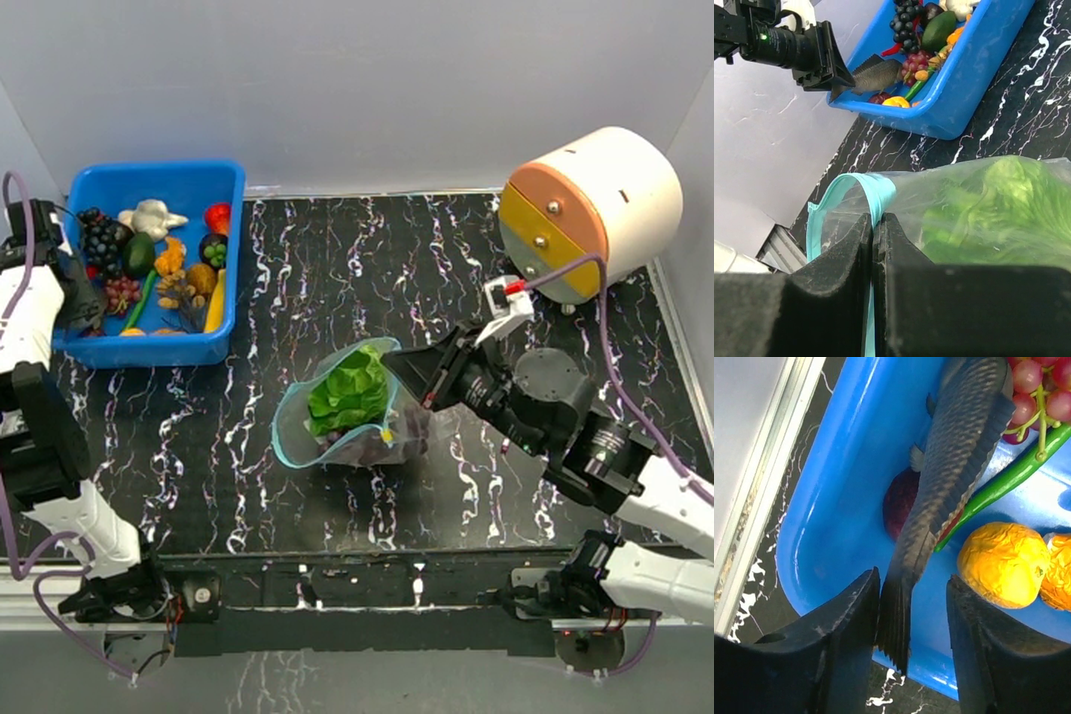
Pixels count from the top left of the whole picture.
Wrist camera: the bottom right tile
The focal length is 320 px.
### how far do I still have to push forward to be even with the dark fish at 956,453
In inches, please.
1.0 in

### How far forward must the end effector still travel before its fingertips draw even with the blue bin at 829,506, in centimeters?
2.4 cm

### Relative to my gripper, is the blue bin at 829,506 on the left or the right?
Left

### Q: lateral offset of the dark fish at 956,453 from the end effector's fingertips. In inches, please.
Right 0.7 in

